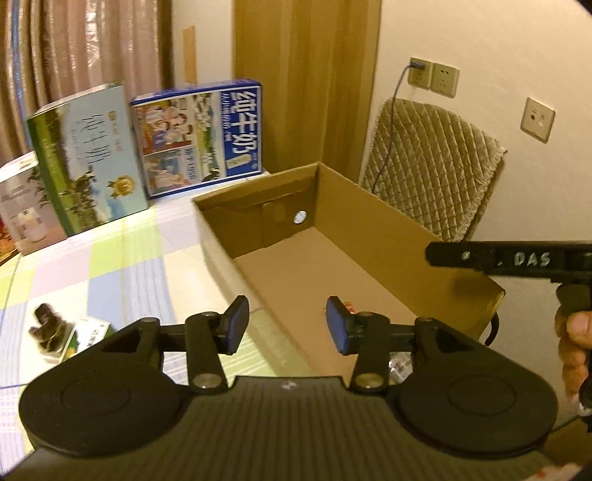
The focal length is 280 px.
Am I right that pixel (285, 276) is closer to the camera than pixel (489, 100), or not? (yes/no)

yes

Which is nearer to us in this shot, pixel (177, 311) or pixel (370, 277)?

pixel (177, 311)

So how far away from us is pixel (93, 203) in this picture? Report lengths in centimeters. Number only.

44.8

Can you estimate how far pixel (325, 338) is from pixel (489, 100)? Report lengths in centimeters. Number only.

69.1

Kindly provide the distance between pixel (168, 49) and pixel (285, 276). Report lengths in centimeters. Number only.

127.7

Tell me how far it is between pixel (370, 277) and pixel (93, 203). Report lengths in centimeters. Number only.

53.0

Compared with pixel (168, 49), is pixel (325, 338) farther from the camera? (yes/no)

no

